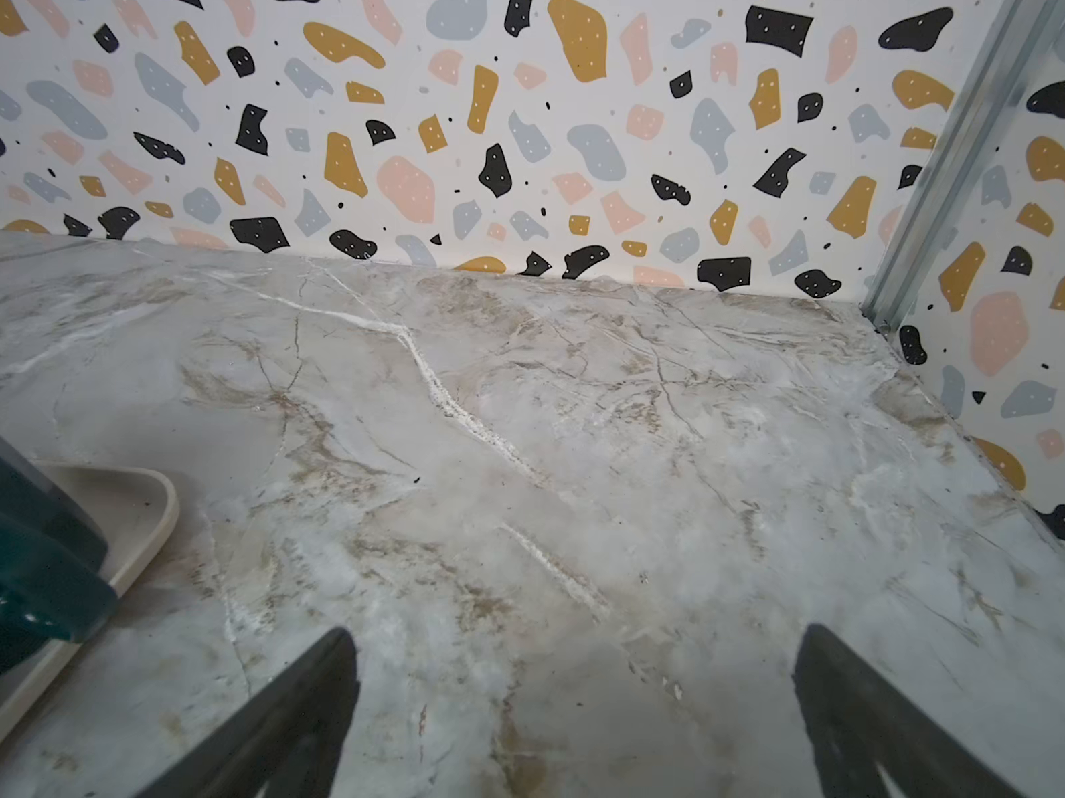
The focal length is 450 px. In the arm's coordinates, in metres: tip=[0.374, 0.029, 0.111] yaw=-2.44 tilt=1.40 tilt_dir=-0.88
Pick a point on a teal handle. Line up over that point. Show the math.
Teal handle: pixel (54, 599)
Spot straight below the gripper: below the image
Offset right in the image ~ -0.170 m
Offset up in the image ~ 0.039 m
Image right, in the arm's axes = (cos(yaw), sin(yaw)) = (cos(-2.44), sin(-2.44)) = (-0.764, -0.645)
Image up, in the arm's axes = (-sin(yaw), cos(yaw)) = (0.645, -0.764)
Move = offset right * image right + offset up * image up = -0.170 * (-0.764, -0.645) + 0.039 * (0.645, -0.764) = (0.155, 0.080) m
Goal = tip + move = (0.374, 0.029) + (0.155, 0.080) = (0.529, 0.109) m
Length of the move = sqrt(0.155**2 + 0.080**2) = 0.174 m
Lined up to begin with (within 0.02 m)? 0.174 >= 0.02, so no
